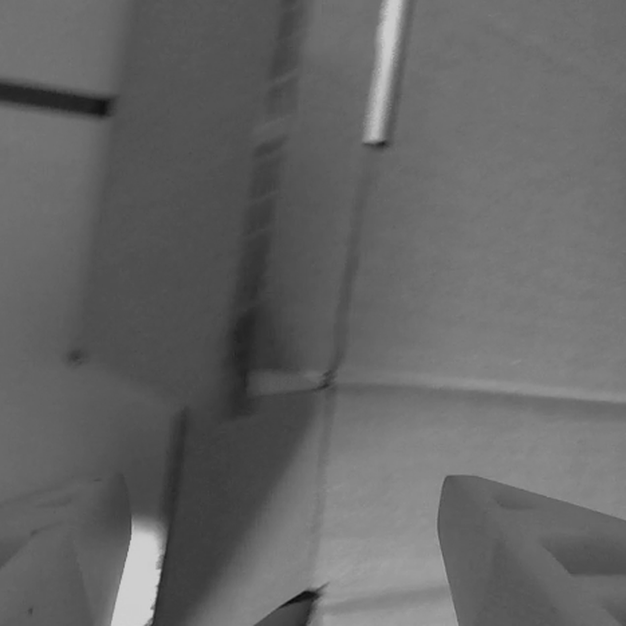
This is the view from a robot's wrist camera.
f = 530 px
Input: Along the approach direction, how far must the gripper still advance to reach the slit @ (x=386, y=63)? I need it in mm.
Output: Estimated 60 mm.
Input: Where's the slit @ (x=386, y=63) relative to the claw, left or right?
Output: For the slit @ (x=386, y=63), it's right.
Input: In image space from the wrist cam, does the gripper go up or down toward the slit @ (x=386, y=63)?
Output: Up from the camera's view.
